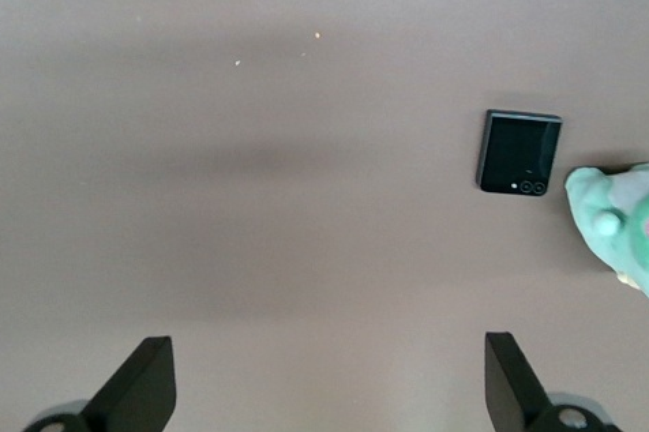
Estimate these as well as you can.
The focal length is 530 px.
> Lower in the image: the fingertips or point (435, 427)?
In the image, point (435, 427) appears lower than the fingertips.
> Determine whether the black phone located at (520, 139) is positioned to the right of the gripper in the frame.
yep
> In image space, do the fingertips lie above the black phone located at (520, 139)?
Nope.
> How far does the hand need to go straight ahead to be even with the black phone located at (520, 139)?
Ignoring sideways offset, the black phone located at (520, 139) is ahead of the fingertips along the tool axis by 0.360 meters.
